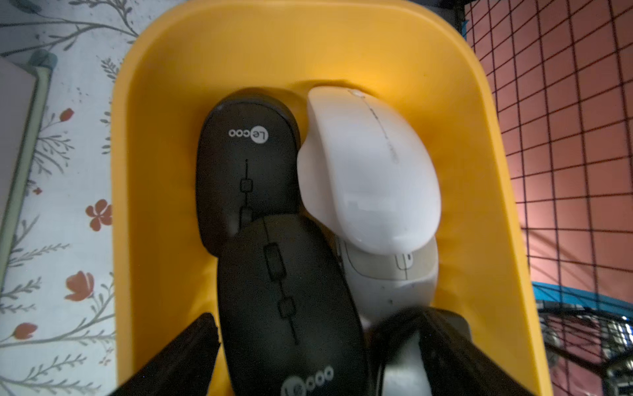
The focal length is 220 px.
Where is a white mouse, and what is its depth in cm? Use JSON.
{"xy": [368, 178], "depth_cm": 9.7}
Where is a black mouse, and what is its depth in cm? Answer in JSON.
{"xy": [291, 327], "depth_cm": 8.5}
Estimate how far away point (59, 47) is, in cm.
14.1
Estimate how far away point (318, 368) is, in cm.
8.2
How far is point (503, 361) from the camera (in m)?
0.103
